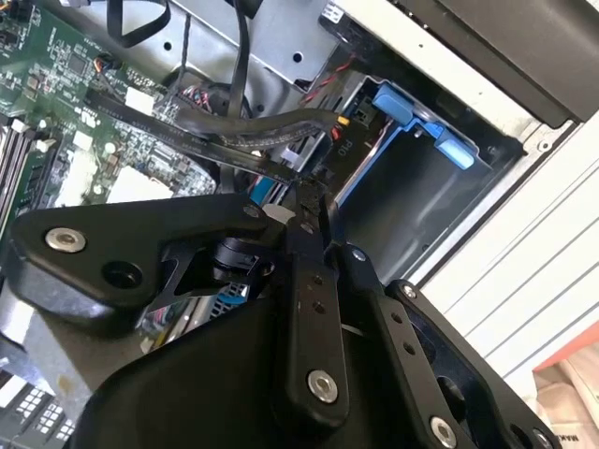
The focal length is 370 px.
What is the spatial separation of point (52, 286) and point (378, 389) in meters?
0.07

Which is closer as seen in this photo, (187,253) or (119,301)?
(119,301)

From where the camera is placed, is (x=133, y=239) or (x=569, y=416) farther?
(x=569, y=416)

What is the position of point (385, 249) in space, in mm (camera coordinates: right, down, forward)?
(49, 14, 210)

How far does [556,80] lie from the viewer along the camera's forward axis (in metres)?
0.13

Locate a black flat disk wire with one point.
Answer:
(245, 137)

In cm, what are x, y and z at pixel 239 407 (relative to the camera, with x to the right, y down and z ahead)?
(-1.0, 3.1, 6.2)

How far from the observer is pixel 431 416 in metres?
0.07

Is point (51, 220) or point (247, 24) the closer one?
point (51, 220)

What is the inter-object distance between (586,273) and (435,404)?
378 millimetres

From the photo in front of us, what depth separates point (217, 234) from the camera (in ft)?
0.32

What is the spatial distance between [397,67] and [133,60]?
219mm

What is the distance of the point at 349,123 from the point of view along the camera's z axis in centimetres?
15.0

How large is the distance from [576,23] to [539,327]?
0.35 metres

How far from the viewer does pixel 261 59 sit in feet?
0.64

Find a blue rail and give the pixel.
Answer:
[415, 117]

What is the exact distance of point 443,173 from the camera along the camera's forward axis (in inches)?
7.92

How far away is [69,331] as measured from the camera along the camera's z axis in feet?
0.21

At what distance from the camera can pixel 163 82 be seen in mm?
282
